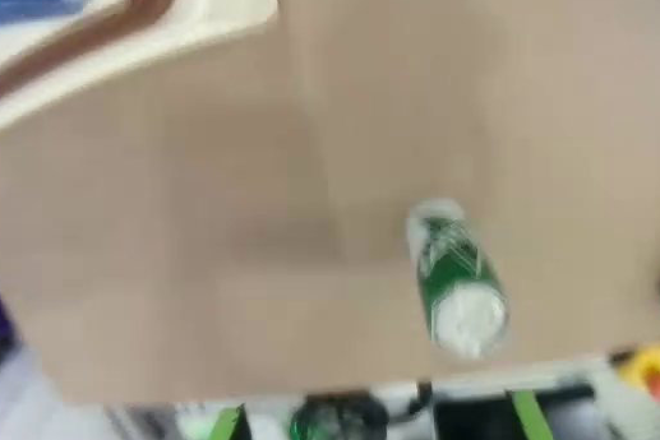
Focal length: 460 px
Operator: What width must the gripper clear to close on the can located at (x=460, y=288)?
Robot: About 47 millimetres
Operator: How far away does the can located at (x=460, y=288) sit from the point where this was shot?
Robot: About 256 millimetres
